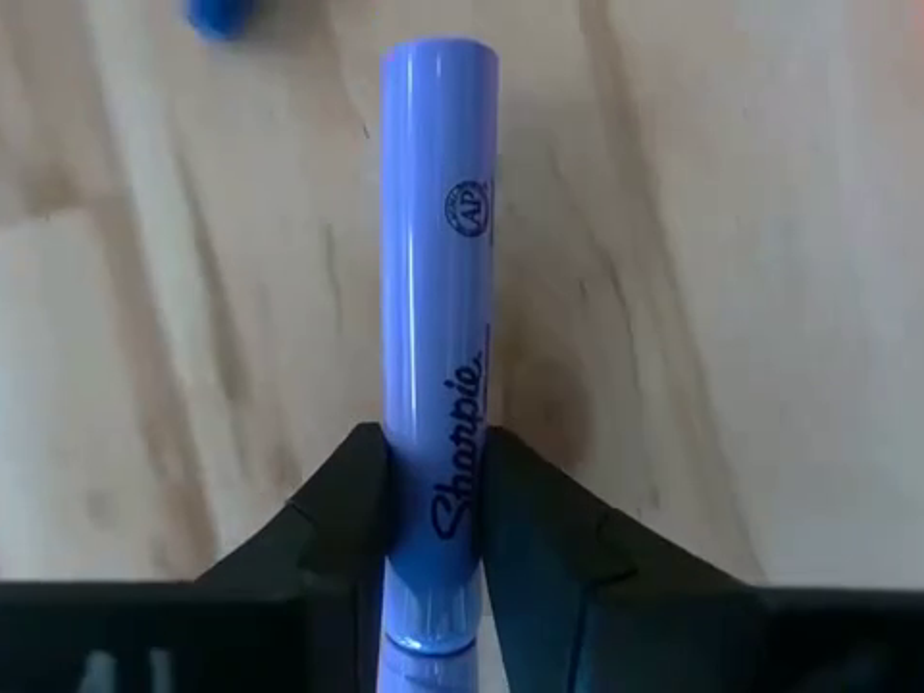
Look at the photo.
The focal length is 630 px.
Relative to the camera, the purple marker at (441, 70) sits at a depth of 0.084 m.
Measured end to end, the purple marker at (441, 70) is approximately 0.089 m.
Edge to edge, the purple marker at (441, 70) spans 0.015 m.
